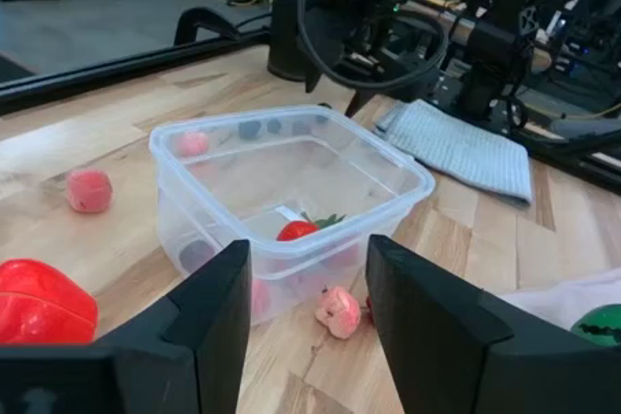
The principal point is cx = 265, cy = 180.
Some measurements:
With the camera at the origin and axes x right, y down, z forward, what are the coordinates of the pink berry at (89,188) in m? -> (-0.120, 0.006, 0.302)
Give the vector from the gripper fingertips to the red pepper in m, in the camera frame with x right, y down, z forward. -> (-0.111, 0.034, 0.074)
